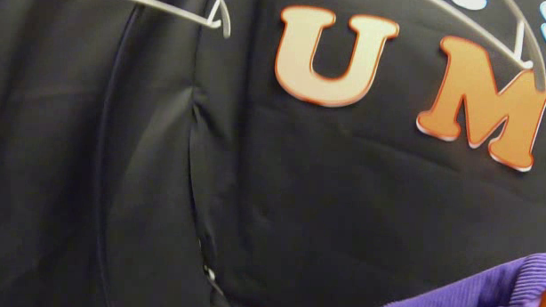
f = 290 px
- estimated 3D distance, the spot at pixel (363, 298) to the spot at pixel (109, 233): 0.675 m
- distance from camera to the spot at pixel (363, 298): 0.619 m
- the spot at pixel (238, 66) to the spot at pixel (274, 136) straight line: 0.268 m
